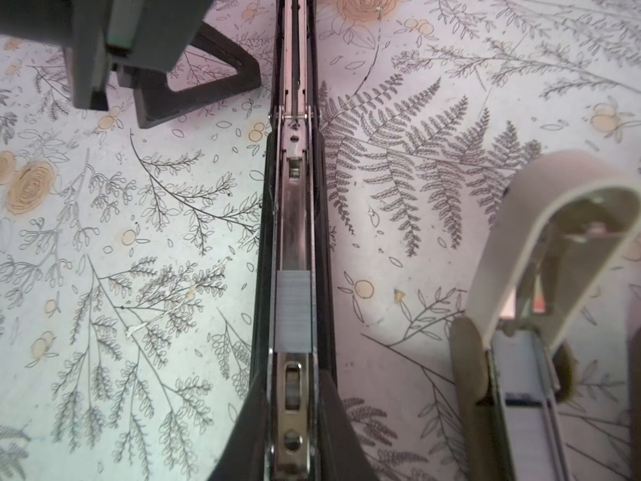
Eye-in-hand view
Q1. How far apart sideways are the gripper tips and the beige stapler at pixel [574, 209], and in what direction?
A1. Looks like 6.3 cm to the right.

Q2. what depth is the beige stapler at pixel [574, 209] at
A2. The camera is 6.0 cm from the beige stapler at pixel [574, 209].

